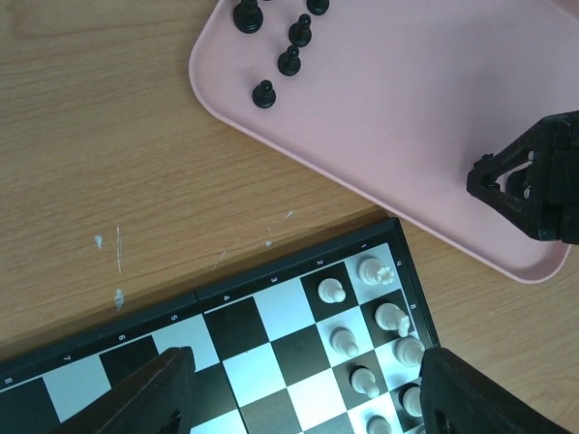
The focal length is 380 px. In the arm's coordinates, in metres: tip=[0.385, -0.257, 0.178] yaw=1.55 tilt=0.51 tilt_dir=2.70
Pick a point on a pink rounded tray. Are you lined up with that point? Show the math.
Pink rounded tray: pixel (408, 89)
Going straight down, the gripper lands at: (257, 295)
Error right in the picture ≈ 0.110 m
Error up in the picture ≈ 0.144 m
Picture right, in the arm's axes = (cos(yaw), sin(yaw)) = (cos(1.55), sin(1.55)) = (0.021, 1.000)
Picture up, in the arm's axes = (-sin(yaw), cos(yaw)) = (-1.000, 0.021)
Move = error right × picture right + error up × picture up = 0.110 × (0.021, 1.000) + 0.144 × (-1.000, 0.021) = (-0.142, 0.113) m
Target = tip + move = (0.385, -0.257) + (-0.142, 0.113) = (0.243, -0.144) m
Distance to move = √((-0.142)² + 0.113²) = 0.181 m
Lined up (within 0.02 m)? 0.181 ≥ 0.02, so no
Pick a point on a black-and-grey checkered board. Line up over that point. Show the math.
Black-and-grey checkered board: pixel (278, 402)
Going straight down, the gripper lands at: (257, 295)
Error right in the picture ≈ 0.013 m
Error up in the picture ≈ -0.069 m
Picture right, in the arm's axes = (cos(yaw), sin(yaw)) = (cos(1.55), sin(1.55)) = (0.021, 1.000)
Picture up, in the arm's axes = (-sin(yaw), cos(yaw)) = (-1.000, 0.021)
Move = error right × picture right + error up × picture up = 0.013 × (0.021, 1.000) + (-0.069) × (-1.000, 0.021) = (0.069, 0.012) m
Target = tip + move = (0.385, -0.257) + (0.069, 0.012) = (0.454, -0.245) m
Distance to move = √(0.069² + 0.012²) = 0.070 m
Lined up before the move (within 0.02 m)? 0.070 ≥ 0.02, so no
